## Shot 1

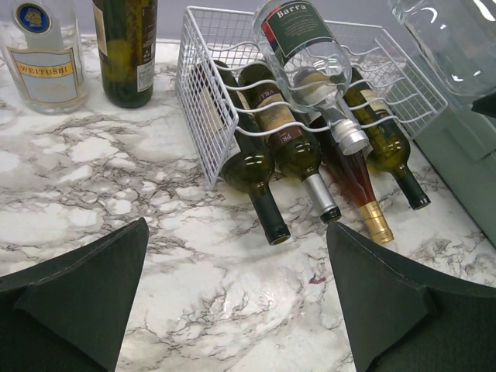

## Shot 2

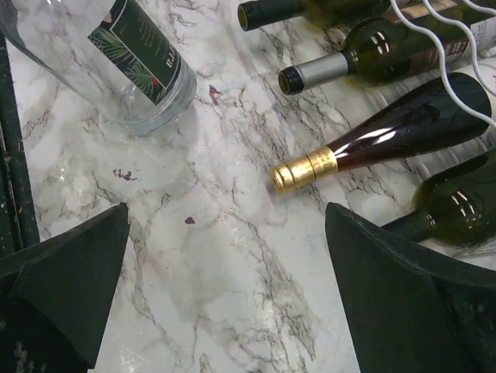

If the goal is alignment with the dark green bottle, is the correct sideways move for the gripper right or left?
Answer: right
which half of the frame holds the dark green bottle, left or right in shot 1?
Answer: left
